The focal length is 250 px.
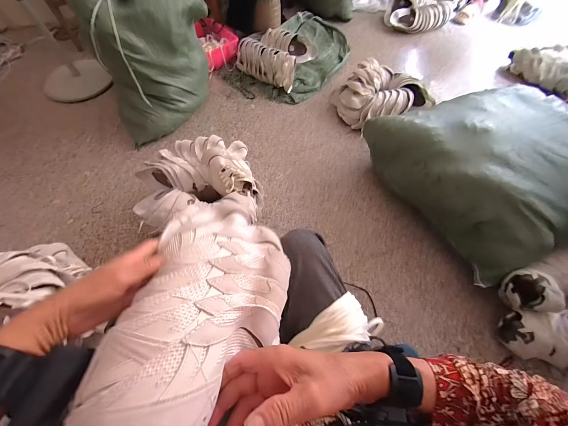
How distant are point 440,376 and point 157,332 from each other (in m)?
0.282

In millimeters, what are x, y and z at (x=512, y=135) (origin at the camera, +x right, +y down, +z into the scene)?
(867, -295, 944)

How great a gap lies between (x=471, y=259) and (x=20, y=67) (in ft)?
8.376

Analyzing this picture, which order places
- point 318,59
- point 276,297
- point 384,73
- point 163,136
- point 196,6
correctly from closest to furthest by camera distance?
point 276,297
point 196,6
point 163,136
point 384,73
point 318,59

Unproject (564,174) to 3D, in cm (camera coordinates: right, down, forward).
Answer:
(100.6, -13.7, 89.1)

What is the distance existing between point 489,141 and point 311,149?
706mm

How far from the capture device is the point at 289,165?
1.209m

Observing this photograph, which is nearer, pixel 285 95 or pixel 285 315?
pixel 285 315

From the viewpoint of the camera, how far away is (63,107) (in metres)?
1.363

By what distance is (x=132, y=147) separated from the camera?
121.9 cm

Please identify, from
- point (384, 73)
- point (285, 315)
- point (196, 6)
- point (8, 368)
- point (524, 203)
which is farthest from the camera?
point (384, 73)

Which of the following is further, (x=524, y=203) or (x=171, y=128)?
(x=171, y=128)

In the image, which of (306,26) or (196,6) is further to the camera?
(306,26)

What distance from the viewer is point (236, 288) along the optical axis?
0.966 ft

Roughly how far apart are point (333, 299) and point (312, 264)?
0.243ft

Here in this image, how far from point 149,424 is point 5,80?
2184mm

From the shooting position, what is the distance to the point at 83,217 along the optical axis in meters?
1.037

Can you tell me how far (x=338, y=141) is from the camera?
4.261 ft

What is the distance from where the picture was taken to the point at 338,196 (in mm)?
1122

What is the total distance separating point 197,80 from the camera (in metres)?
1.278

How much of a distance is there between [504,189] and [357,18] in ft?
6.694

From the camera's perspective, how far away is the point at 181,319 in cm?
23.5

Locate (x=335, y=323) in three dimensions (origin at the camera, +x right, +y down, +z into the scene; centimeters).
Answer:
(9.1, 19.2, 43.4)
